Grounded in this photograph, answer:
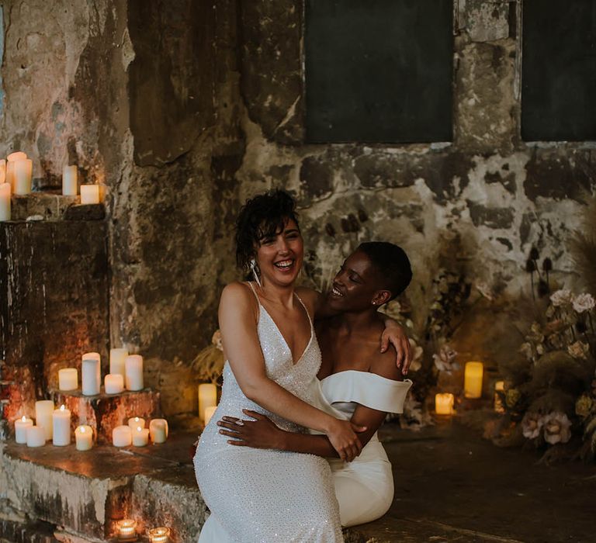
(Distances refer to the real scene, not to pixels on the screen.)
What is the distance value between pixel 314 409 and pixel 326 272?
189cm

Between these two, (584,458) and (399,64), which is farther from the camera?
(399,64)

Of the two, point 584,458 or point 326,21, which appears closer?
point 584,458

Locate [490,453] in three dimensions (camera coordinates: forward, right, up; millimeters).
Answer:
(3748, 754, -711)

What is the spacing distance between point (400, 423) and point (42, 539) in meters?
1.55

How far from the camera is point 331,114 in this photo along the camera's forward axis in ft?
14.8

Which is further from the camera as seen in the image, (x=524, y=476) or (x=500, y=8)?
(x=500, y=8)

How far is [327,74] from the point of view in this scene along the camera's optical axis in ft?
14.7

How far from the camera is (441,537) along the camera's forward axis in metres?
2.80

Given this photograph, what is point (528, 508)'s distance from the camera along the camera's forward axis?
10.1ft

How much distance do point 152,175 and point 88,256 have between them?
1.44ft

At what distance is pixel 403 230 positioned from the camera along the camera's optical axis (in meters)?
4.41

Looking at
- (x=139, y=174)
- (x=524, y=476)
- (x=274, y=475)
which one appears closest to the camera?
(x=274, y=475)

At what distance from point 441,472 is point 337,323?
0.88 meters

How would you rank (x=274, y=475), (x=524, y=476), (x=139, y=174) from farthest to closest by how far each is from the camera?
(x=139, y=174), (x=524, y=476), (x=274, y=475)

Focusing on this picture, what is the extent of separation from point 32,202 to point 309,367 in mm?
1739

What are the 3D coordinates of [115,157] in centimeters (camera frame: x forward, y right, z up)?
(407, -78, 48)

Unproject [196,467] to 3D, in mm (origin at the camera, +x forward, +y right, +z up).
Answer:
(2754, -291, -563)

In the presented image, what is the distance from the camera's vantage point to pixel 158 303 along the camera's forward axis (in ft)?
13.9

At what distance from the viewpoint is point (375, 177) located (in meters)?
4.43

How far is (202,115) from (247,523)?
228cm

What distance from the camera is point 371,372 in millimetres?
2852

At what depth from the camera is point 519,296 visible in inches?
165
